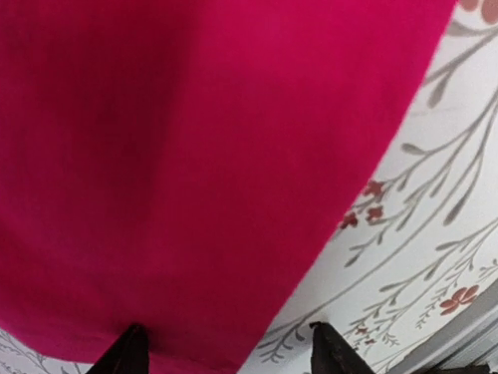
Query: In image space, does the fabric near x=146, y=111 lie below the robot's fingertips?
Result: No.
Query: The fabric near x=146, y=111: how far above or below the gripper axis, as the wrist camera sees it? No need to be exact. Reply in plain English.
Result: Aligning the fingers with the fabric near x=146, y=111, as seen in the wrist camera, takes a vertical move of 7cm up.
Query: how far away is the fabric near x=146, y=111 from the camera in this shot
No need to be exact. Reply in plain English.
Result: The estimated depth of the fabric near x=146, y=111 from the camera is 5cm.
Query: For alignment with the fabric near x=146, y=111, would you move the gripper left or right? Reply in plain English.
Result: With the gripper as reference, the fabric near x=146, y=111 sits to the left.
